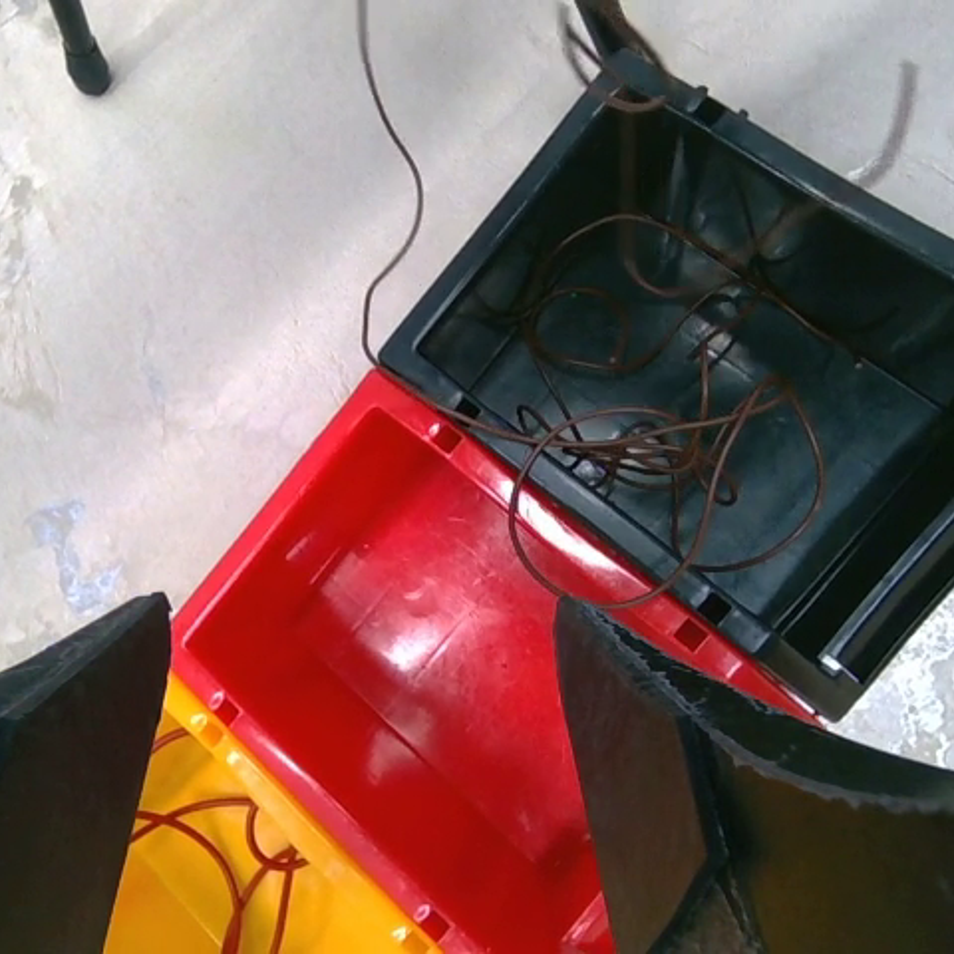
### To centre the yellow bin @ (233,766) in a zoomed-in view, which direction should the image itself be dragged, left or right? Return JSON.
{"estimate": "right"}

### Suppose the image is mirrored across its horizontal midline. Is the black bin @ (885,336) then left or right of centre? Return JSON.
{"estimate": "right"}

